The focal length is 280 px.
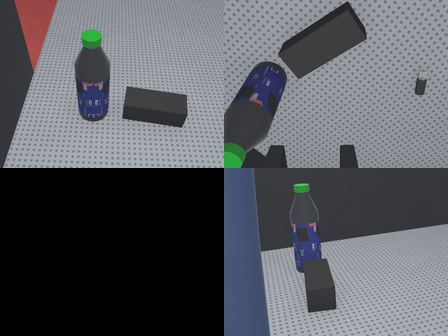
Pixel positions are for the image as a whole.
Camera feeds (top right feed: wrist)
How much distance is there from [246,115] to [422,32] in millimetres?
272

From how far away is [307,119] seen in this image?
498 mm

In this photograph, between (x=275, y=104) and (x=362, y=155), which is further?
(x=362, y=155)

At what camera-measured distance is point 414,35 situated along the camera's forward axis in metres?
0.410

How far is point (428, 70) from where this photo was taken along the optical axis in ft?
1.443

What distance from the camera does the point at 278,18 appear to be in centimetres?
40.3

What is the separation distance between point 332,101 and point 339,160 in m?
0.140

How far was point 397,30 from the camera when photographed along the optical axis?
407 mm

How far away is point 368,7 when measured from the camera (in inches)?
15.39

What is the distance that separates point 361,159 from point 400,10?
0.980 feet

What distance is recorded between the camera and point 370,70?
44.3 centimetres

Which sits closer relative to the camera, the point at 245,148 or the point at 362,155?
the point at 245,148

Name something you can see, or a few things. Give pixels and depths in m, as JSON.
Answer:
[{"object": "box", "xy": [323, 41], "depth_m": 0.372}, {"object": "plug", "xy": [421, 82], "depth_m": 0.438}, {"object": "bottle", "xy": [250, 114], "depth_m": 0.330}]

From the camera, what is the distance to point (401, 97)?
1.535 feet

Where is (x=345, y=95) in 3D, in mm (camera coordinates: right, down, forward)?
(17, 20, 469)

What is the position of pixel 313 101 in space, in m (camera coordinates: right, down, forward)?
(-0.039, 0.030, 0.478)

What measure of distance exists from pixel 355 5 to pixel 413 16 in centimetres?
8.7
